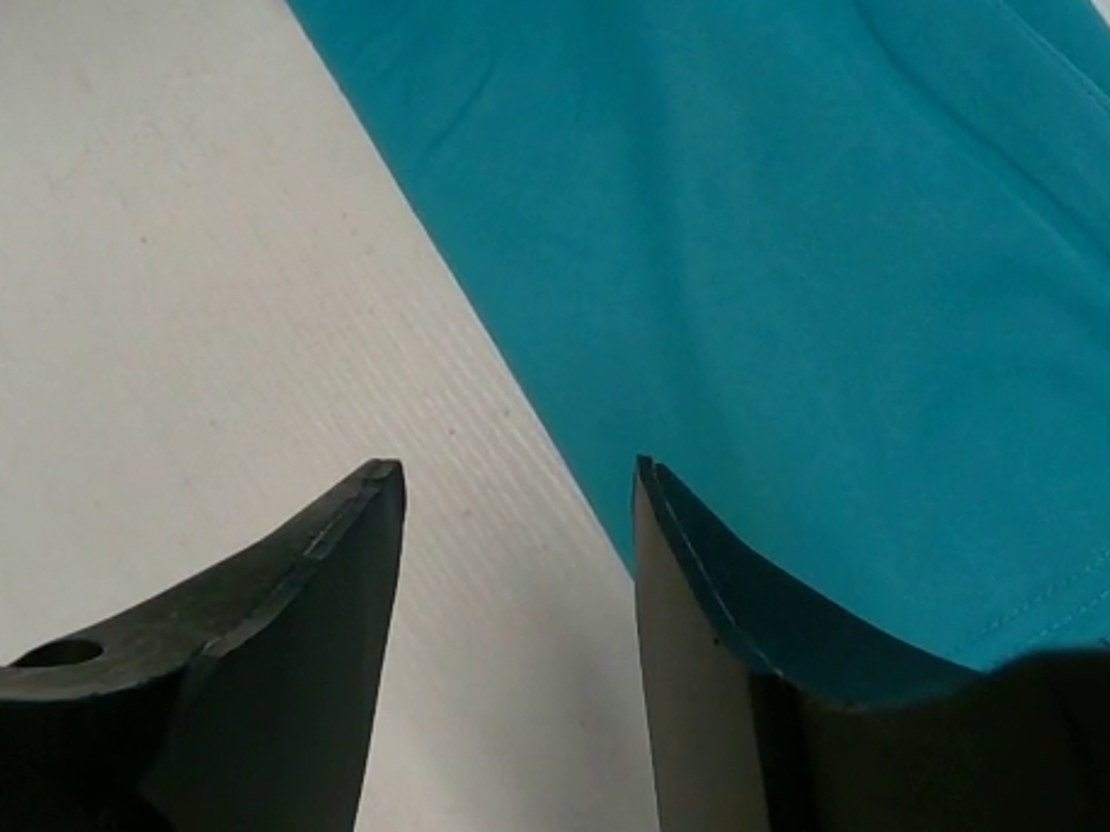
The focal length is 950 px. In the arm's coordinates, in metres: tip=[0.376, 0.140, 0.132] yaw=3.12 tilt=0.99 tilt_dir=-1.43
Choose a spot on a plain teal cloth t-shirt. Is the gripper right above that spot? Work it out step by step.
Plain teal cloth t-shirt: pixel (810, 202)
Where the gripper would land: (631, 474)
Offset right in the picture: about 0.048 m
Offset up in the picture: about 0.070 m
Picture right, in the arm's axes = (cos(yaw), sin(yaw)) = (cos(3.12), sin(3.12)) = (-1.000, 0.022)
Picture up, in the arm's axes = (-sin(yaw), cos(yaw)) = (-0.022, -1.000)
Move = offset right * picture right + offset up * picture up = 0.048 * (-1.000, 0.022) + 0.070 * (-0.022, -1.000) = (-0.050, -0.069) m
Goal = tip + move = (0.376, 0.140) + (-0.050, -0.069) = (0.326, 0.071) m
Length of the move = sqrt((-0.050)^2 + (-0.069)^2) = 0.085 m
Lined up (within 0.02 m)? 0.085 >= 0.02, so no
